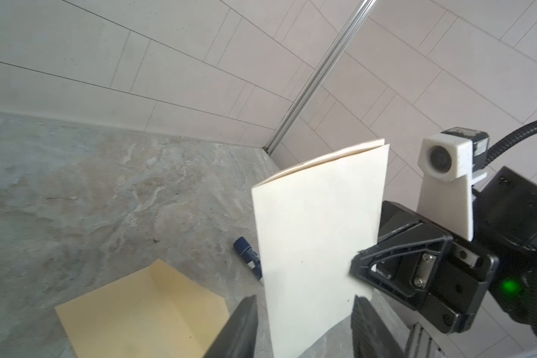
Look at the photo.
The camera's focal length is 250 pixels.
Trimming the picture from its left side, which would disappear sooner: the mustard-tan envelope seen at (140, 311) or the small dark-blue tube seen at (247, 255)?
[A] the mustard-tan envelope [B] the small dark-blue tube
A
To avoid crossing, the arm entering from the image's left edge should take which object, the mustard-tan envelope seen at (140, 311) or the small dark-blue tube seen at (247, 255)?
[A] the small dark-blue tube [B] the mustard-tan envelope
B
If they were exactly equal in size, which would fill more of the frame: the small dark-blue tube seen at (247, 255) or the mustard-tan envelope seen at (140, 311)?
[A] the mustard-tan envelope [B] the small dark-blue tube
A
